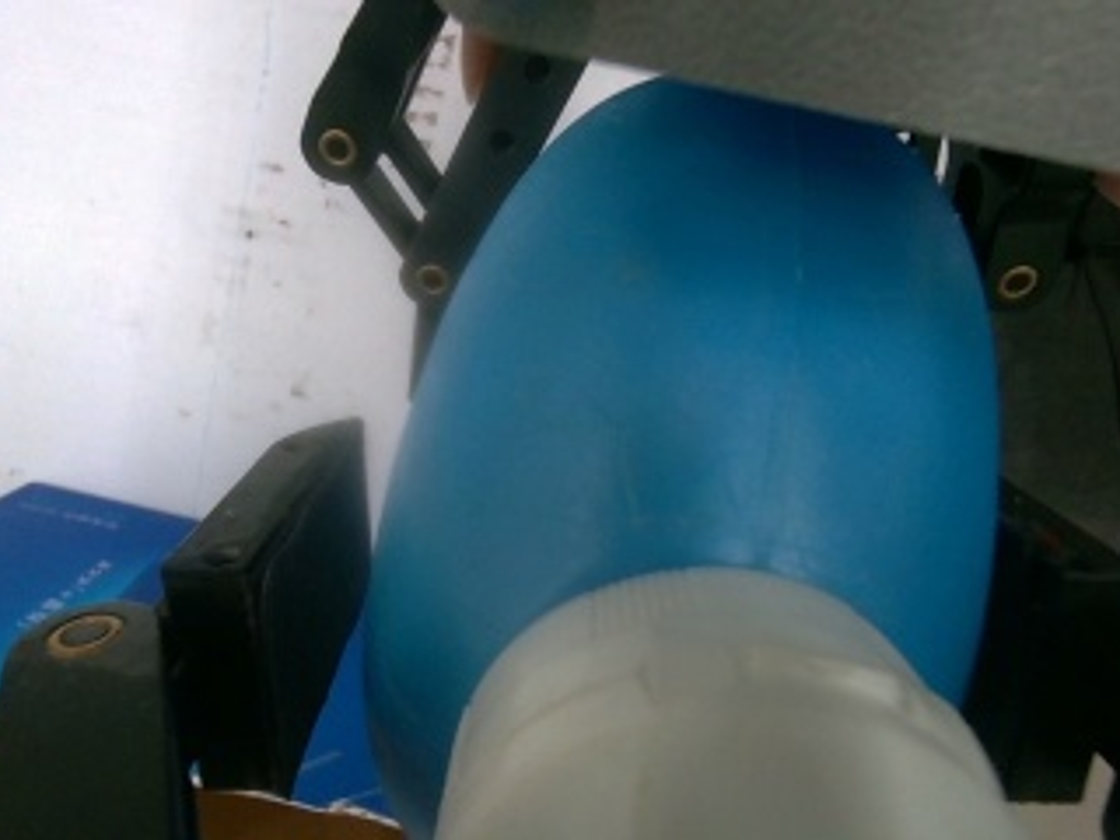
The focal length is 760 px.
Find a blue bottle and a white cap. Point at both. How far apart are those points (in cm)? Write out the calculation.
Blue bottle: at (705, 404), depth ~ 6.8 cm
White cap: at (701, 708), depth ~ 5.2 cm
Gap across the image ~ 2.1 cm
Depth gap = 6.8 - 5.2 = 1.6 cm
Total distance = sqrt(gap across the image**2 + depth gap**2) = sqrt(2.1**2 + 1.6**2) = 2.6 cm
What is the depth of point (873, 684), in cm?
5.4
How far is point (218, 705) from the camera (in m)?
0.076
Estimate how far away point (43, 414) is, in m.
0.373
